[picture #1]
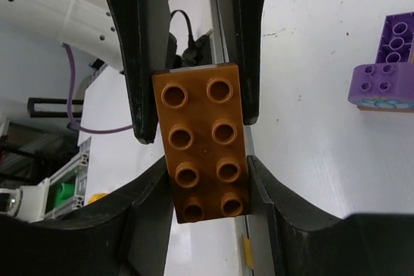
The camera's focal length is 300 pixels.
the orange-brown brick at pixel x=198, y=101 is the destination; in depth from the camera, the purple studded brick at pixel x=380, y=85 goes closer
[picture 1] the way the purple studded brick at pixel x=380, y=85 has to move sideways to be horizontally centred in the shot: left.
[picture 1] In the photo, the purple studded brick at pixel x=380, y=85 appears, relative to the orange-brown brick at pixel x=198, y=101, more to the right.
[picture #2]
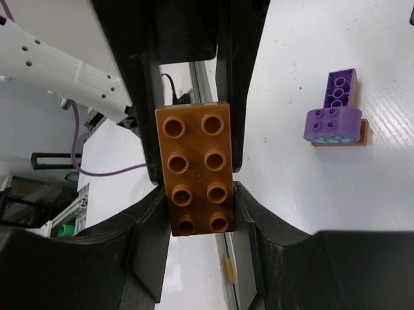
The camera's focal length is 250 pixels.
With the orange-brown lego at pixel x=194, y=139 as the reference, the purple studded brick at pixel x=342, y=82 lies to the right in the picture.
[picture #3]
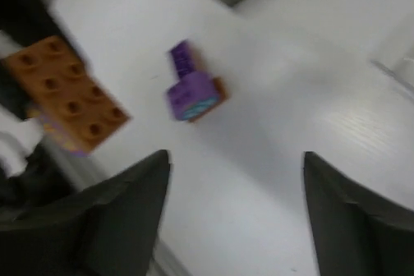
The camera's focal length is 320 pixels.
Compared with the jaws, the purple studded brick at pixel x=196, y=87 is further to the left in the image.
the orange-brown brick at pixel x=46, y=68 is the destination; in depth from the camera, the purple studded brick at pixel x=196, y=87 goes closer
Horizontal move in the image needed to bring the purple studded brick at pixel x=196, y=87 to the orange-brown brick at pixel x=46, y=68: left.
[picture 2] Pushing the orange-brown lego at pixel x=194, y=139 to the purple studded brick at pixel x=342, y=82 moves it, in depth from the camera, farther
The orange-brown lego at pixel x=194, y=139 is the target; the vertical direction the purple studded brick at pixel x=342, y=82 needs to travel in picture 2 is down.
